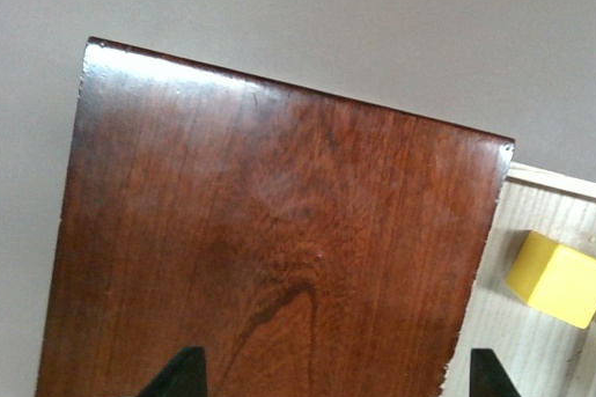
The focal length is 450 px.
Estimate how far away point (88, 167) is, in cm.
27.0
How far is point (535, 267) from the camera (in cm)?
32.4
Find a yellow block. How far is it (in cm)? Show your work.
Pixel: (559, 280)
Endpoints: (545, 312), (573, 249)
Size in pixels = √((573 - 545)² + (312 - 249)²) = 69 px
Real size ≈ 4.9 cm
Distance = focal length · real size / size in pixels = 450 · 4.9 / 69 = 32.0 cm
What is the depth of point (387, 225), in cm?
26.9
